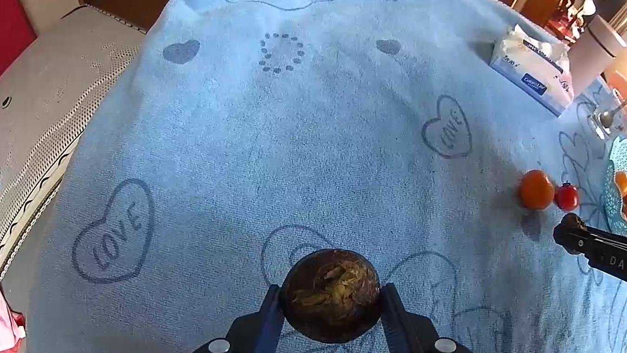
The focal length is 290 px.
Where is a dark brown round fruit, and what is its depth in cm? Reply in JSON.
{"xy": [332, 295], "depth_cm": 10.5}
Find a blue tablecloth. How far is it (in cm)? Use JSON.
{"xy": [288, 134], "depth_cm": 23.0}
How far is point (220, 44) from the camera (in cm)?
22.1
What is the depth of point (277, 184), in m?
0.21
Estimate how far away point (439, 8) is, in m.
0.33
